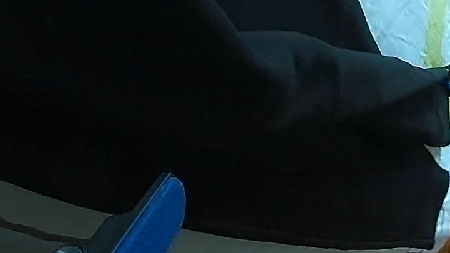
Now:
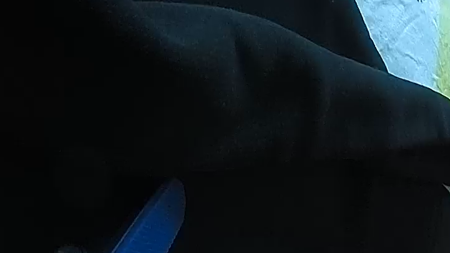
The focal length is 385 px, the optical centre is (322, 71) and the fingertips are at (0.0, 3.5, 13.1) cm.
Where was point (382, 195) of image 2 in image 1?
[374, 156]
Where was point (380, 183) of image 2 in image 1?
[373, 147]
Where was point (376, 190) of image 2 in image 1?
[370, 152]
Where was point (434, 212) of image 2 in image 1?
[417, 168]
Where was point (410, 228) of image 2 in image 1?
[396, 184]
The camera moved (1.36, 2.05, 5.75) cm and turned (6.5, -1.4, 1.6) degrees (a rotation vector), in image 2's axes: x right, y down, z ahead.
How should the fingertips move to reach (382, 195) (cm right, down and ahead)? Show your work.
Match in image 1: (374, 156)
Lens distortion: small
Corrected for the turn = (374, 156) rotated by (-6.5, 1.4, -1.6) degrees = (389, 202)
Shift in x = 389 - 382 = 7 px, too small to triangulate
Estimated depth ~ 22.1 cm
Right of the camera ~ 3.6 cm
Down from the camera ~ 7.4 cm
Offset = (right, down, depth) - fingertips = (3.6, 7.4, 22.1) - (0.0, 3.5, 13.1) = (3.6, 3.9, 9.0) cm
Between the fingers? no
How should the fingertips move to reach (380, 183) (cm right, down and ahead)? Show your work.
Match in image 1: (373, 147)
Lens distortion: small
Corrected for the turn = (373, 147) rotated by (-6.5, 1.4, -1.6) degrees = (387, 192)
Shift in y = 192 - 183 = 9 px, too small to triangulate
Estimated depth ~ 22.0 cm
Right of the camera ~ 3.4 cm
Down from the camera ~ 6.6 cm
Offset = (right, down, depth) - fingertips = (3.4, 6.6, 22.0) - (0.0, 3.5, 13.1) = (3.4, 3.1, 8.9) cm
Between the fingers? no
